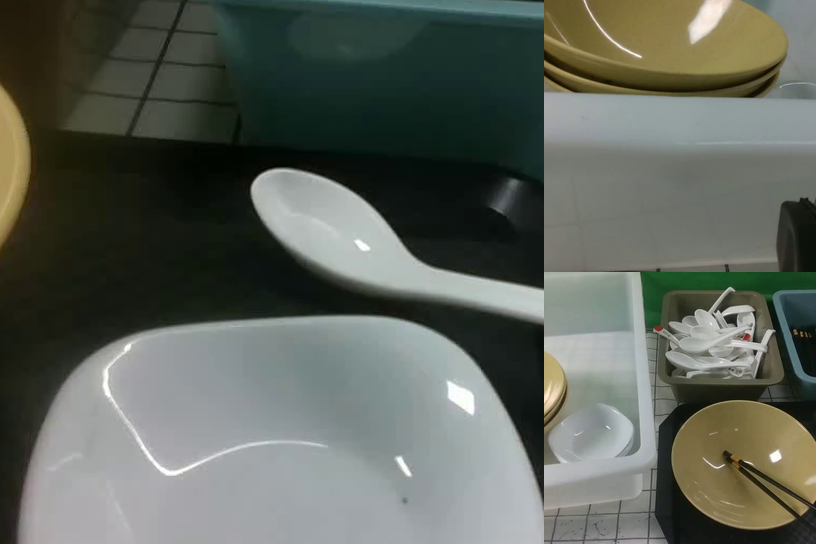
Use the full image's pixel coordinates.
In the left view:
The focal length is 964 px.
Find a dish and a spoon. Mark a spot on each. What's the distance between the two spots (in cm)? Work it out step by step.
Dish: at (277, 497), depth: about 27.8 cm
Spoon: at (425, 280), depth: about 33.8 cm
Difference in the image plane: about 7.8 cm
Depth difference = 33.8 - 27.8 = 6.0 cm
Straight-line distance = sqrt(difference in the image plane^2 + depth difference^2) = sqrt(7.8^2 + 6.0^2) = 9.8 cm
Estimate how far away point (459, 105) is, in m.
0.394
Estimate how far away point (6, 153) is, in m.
0.262
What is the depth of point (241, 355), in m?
0.293
